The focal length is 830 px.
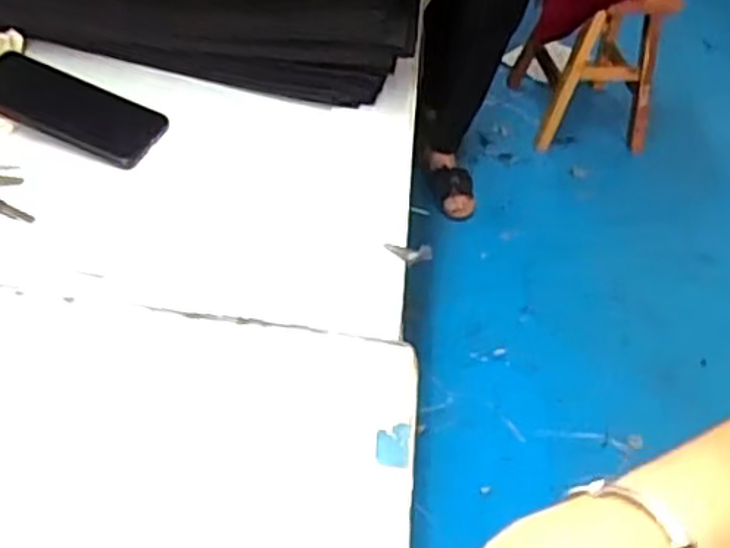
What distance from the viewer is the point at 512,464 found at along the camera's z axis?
1.506 metres

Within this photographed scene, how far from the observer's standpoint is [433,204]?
2.046 meters

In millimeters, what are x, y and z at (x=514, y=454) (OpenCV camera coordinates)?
(266, 322, 1515)

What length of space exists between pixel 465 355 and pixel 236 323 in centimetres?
117.4

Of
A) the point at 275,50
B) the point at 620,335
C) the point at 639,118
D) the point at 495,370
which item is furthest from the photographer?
the point at 639,118

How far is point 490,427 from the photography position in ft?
5.090

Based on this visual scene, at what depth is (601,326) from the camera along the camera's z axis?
190.7 centimetres

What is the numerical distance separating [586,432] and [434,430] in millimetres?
296

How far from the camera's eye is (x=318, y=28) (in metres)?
0.716

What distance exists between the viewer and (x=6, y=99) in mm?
691

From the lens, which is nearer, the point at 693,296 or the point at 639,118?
the point at 693,296

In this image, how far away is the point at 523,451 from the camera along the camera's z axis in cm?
152.0

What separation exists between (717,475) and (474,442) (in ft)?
4.095

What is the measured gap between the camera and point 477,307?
1.829 metres

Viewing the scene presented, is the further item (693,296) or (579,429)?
(693,296)

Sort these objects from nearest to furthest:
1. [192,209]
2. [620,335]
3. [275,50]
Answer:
1. [192,209]
2. [275,50]
3. [620,335]

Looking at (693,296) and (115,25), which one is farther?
(693,296)

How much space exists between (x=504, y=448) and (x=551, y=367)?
284 mm

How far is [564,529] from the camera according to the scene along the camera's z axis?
307mm

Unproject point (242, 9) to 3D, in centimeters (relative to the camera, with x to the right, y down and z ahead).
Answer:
(-10.6, -22.9, 70.2)

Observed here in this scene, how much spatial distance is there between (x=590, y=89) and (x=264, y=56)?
193.8 centimetres

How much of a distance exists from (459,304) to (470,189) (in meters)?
0.429

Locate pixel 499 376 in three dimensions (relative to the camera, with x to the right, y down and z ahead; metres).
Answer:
(0.267, 0.203, 1.678)
